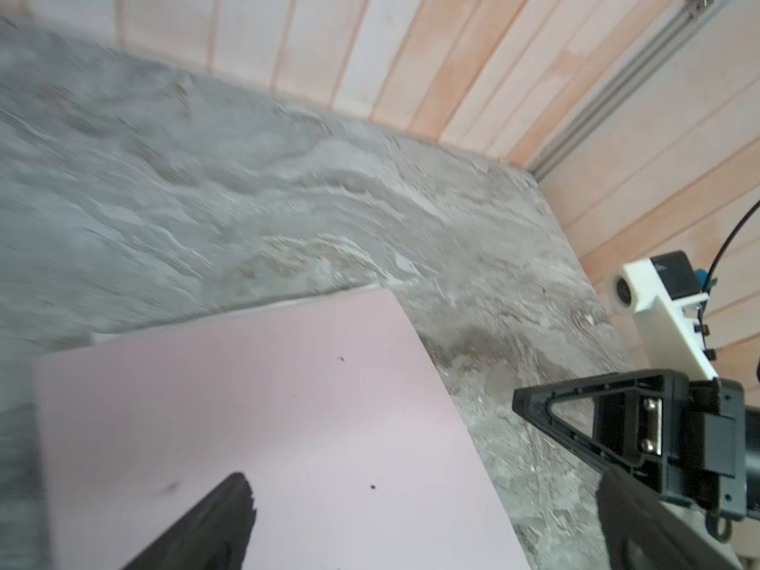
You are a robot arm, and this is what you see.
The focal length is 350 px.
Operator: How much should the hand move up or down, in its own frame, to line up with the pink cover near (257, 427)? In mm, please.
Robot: It's 102 millimetres down in the gripper's frame.
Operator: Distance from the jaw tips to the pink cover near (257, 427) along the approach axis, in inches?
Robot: About 4.7 inches.
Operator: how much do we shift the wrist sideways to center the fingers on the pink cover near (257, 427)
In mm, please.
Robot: Estimate: 113 millimetres to the left.
